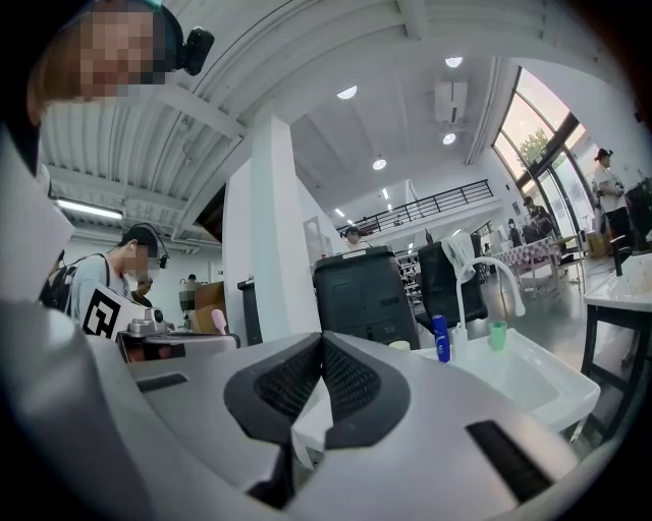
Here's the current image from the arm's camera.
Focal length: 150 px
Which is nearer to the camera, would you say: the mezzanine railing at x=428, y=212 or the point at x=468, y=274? The point at x=468, y=274
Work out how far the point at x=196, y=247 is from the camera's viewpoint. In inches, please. 112.8 in
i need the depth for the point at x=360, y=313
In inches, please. 32.5 in
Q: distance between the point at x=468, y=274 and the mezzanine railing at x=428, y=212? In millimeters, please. 5600 mm
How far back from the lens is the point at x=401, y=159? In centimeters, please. 501.4 cm
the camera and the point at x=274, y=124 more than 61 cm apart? Yes
